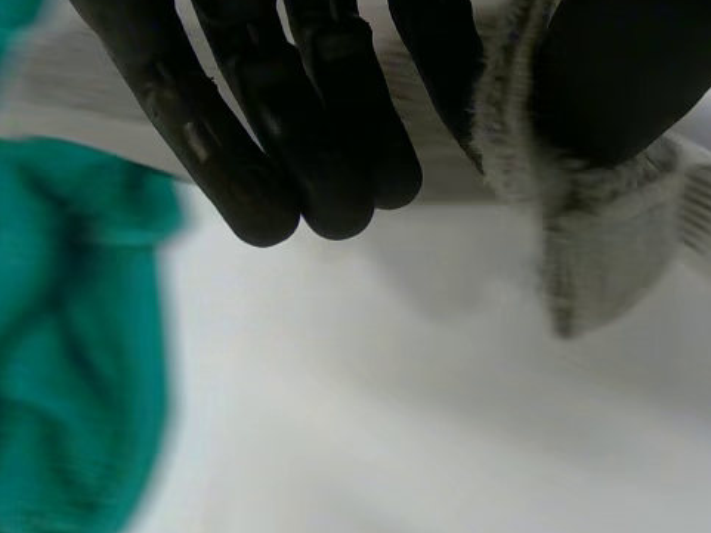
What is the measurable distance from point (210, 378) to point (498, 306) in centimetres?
13.4

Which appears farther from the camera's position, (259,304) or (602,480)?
(259,304)

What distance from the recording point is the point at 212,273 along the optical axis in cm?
27.0

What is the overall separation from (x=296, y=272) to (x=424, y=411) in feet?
0.260

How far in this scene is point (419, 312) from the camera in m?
0.229

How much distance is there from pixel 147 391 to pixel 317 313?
95 millimetres

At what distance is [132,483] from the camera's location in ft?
0.918

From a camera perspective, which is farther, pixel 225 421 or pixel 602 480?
pixel 225 421

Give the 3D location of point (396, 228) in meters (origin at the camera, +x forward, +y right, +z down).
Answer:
(0.234, 0.017, -0.016)

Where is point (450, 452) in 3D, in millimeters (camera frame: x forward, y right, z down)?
(222, 36, 71)

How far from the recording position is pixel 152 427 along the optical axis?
0.912ft

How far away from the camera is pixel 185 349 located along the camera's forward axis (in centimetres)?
27.4

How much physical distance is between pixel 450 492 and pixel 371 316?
0.242ft

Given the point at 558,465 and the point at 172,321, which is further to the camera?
the point at 172,321

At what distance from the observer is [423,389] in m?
0.227

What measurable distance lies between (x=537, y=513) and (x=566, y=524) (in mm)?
11

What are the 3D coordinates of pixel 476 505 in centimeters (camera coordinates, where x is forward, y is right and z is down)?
(21.7, 4.6, 9.0)

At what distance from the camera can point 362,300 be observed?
239 mm

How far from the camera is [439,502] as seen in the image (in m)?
0.223

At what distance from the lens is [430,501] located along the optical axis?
225 mm
